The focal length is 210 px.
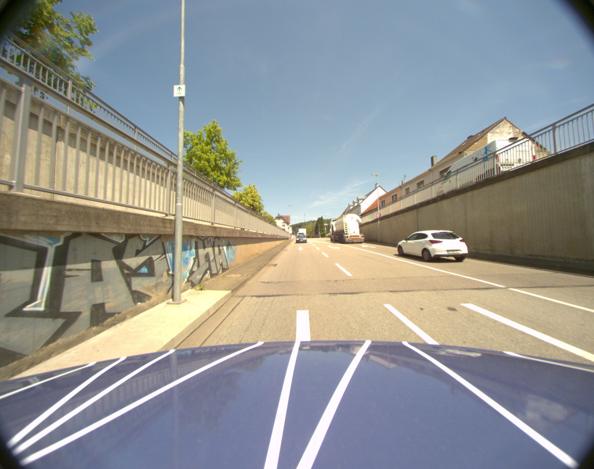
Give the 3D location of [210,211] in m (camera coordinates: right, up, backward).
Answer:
(-2.85, 0.84, -6.78)

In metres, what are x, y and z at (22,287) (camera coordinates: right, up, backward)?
(-2.85, -0.52, -2.16)

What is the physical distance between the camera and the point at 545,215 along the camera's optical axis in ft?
27.2

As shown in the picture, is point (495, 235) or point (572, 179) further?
point (495, 235)

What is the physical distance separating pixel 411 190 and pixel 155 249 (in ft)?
116

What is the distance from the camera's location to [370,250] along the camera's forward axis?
19.0 metres

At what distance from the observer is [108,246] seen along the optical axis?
3.12 meters

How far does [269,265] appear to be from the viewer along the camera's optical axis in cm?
1117

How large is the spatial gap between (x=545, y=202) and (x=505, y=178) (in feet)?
7.25

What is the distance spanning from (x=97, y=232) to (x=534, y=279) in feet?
37.9

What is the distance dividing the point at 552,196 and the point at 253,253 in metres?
13.6

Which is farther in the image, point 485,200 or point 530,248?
point 485,200

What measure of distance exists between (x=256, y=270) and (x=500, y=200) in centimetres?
1216

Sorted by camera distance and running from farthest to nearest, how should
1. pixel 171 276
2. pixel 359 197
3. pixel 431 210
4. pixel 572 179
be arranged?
pixel 359 197
pixel 431 210
pixel 572 179
pixel 171 276

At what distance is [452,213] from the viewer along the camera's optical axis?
43.7ft

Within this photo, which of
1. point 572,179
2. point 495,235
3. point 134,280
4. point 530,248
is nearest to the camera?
point 134,280

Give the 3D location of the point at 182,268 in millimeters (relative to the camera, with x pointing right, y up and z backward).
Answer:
(-2776, -758, -4984)

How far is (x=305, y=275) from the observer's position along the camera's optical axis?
8.63m

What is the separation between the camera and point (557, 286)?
6041mm

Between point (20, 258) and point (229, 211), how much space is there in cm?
660

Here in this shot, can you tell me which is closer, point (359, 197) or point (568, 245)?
point (568, 245)

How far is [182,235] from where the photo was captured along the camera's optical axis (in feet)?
16.0

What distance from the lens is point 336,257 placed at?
47.3ft
